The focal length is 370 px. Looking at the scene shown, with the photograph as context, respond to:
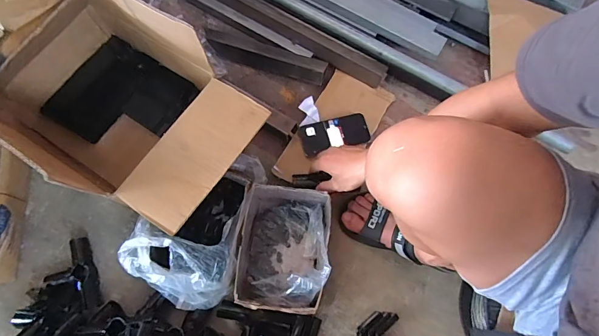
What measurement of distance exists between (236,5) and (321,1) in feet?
0.657

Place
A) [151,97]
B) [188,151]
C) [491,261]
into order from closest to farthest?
[491,261]
[188,151]
[151,97]

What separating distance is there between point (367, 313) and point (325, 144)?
1.097 feet

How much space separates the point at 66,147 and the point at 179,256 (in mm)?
398

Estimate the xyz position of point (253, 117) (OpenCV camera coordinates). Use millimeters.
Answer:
(-79, -87, 632)

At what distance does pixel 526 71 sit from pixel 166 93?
669mm

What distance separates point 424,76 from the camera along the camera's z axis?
2.544ft

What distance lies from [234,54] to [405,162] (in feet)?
1.992

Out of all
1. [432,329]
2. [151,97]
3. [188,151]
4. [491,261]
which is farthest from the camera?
[151,97]

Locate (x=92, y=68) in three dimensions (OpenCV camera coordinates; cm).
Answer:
(-45.5, -22.0, 80.9)

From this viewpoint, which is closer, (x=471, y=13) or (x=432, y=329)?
(x=432, y=329)

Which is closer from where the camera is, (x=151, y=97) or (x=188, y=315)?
(x=188, y=315)

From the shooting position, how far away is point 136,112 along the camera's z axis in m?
0.791

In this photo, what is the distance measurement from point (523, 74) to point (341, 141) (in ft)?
1.461

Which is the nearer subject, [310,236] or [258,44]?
[310,236]

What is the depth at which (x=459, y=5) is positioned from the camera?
836 mm

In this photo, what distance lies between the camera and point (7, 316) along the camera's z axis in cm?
67.9

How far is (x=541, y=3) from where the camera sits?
0.860 m

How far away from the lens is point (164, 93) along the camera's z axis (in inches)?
30.98

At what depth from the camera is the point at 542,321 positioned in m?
0.441

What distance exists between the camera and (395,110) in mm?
803

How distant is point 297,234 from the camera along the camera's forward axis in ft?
2.323

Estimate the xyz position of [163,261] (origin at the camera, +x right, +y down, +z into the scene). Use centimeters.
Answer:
(-22.3, 15.4, 60.3)
